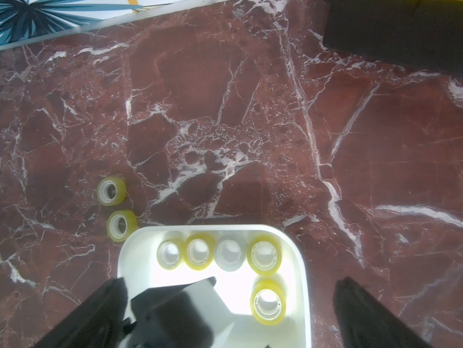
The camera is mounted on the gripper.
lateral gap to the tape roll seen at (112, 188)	left: 209 mm
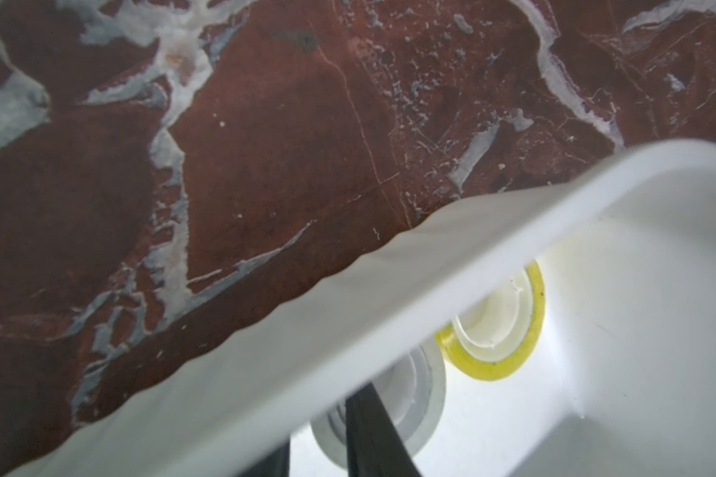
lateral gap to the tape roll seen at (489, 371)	right: 60 mm
